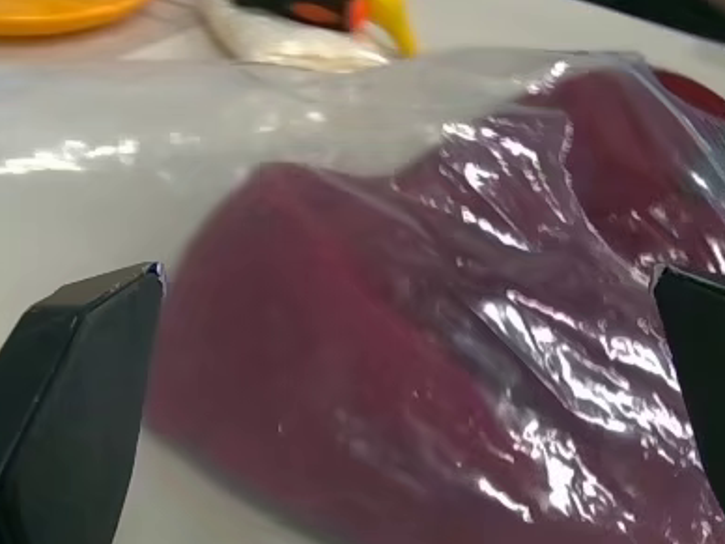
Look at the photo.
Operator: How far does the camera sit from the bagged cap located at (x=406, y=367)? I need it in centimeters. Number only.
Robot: 17.6
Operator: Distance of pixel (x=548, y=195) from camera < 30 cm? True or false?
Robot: true
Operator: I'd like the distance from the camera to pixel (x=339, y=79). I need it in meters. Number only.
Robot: 0.415
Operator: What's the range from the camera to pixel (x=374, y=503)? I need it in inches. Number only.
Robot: 6.6
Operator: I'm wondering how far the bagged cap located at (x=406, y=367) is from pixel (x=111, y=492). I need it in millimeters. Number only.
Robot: 102
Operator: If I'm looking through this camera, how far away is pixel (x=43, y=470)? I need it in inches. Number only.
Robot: 2.6
